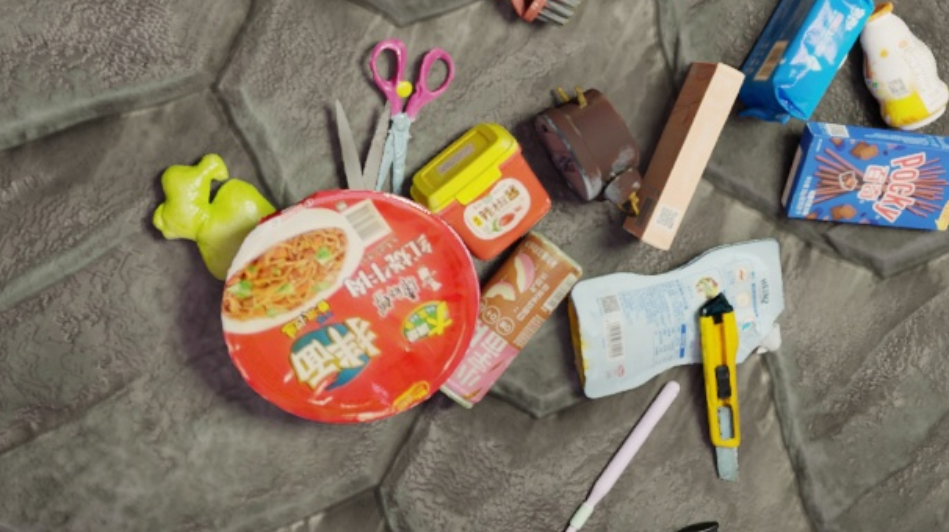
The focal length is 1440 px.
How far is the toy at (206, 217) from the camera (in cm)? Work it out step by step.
Edge pixels: (162, 172), (246, 237)
Real size across the view ~ 8.3 cm
Size in the image = sqrt((246 - 162)**2 + (237 - 172)**2) = 106 px
Distance = focal length * real size / size in the image = 1440 * 8.3 / 106 = 112.8 cm
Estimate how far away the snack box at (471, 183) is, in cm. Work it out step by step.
Edge pixels: (423, 207), (512, 134)
Real size across the view ~ 9.2 cm
Size in the image = sqrt((512 - 423)**2 + (207 - 134)**2) = 115 px
Distance = focal length * real size / size in the image = 1440 * 9.2 / 115 = 115.2 cm
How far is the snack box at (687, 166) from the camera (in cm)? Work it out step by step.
Edge pixels: (722, 63), (644, 243)
Real size across the view ~ 16.3 cm
Size in the image = sqrt((722 - 644)**2 + (243 - 63)**2) = 196 px
Distance = focal length * real size / size in the image = 1440 * 16.3 / 196 = 119.8 cm
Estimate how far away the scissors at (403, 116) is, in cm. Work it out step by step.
Edge pixels: (394, 39), (394, 194)
Real size across the view ~ 12.6 cm
Size in the image = 194 - 39 = 155 px
Distance = focal length * real size / size in the image = 1440 * 12.6 / 155 = 117.1 cm
